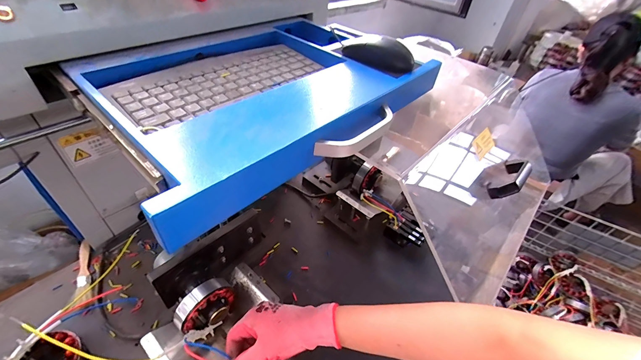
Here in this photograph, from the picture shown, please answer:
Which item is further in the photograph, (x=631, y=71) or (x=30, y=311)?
(x=631, y=71)

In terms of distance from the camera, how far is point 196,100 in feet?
1.183

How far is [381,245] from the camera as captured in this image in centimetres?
64.1

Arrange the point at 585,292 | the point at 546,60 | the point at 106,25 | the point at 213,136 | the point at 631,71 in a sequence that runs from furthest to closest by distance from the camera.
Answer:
the point at 546,60 > the point at 631,71 > the point at 585,292 > the point at 106,25 > the point at 213,136

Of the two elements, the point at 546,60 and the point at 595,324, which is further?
the point at 546,60

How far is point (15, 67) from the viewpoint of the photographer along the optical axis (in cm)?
32.9

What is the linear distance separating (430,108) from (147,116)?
61.80 inches

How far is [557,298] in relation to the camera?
1.110 metres

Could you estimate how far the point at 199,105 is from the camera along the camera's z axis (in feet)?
1.167

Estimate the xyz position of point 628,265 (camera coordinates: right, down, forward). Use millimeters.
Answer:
(1081, 301, 1018)

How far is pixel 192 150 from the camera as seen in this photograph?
0.267m

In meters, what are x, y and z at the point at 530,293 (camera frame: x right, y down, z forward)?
(0.836, 0.454, 1.156)

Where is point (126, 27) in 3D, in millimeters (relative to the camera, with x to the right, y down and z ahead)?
(-257, -202, 384)

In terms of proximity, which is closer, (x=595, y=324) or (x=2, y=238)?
(x=2, y=238)

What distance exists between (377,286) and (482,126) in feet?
3.968

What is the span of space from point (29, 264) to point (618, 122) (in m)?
2.102

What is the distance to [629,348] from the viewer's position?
0.755ft

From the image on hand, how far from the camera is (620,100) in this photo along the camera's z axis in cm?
102.1

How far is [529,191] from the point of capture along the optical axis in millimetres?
1060

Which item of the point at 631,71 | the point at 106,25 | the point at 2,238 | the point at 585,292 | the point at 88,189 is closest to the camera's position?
the point at 106,25

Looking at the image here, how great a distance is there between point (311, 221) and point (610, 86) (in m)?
1.176

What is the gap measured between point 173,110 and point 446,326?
0.390 meters

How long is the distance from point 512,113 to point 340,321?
4.452ft
